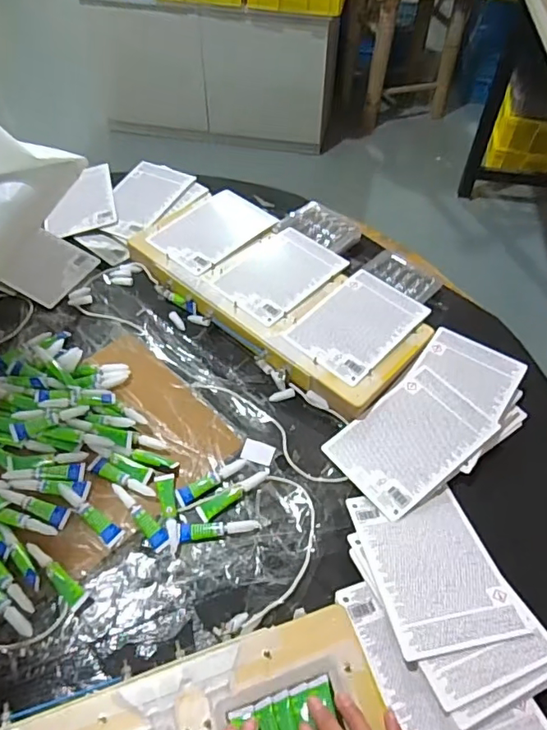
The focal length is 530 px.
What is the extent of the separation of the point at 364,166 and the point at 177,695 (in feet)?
7.521

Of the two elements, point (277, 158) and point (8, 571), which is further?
point (277, 158)

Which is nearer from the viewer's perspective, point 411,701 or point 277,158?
point 411,701

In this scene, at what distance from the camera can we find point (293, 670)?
0.438 m

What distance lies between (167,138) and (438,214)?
1.335m

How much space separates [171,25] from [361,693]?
7.998 ft

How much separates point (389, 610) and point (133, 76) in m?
2.513

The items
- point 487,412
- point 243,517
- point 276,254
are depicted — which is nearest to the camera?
point 243,517

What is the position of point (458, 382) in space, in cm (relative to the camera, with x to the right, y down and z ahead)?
(22.2, 2.1, 63.3)

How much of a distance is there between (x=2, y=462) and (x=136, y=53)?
2258mm

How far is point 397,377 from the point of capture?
639 millimetres

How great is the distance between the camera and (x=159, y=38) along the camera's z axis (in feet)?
7.227

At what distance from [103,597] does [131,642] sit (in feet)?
0.165

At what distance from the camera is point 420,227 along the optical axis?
7.092 ft

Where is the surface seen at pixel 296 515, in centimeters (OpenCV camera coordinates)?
(2.4, 15.8, 55.4)

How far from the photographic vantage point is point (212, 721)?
0.412 meters

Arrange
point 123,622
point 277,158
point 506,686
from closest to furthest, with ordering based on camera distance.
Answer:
point 506,686
point 123,622
point 277,158

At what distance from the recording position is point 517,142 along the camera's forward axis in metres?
2.242

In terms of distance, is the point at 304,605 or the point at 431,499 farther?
the point at 431,499

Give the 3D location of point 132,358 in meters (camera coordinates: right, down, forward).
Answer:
(-0.179, -0.009, 0.673)

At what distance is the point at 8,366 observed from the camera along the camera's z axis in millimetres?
643

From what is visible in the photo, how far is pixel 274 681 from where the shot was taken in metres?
0.433

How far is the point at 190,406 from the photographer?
634 mm
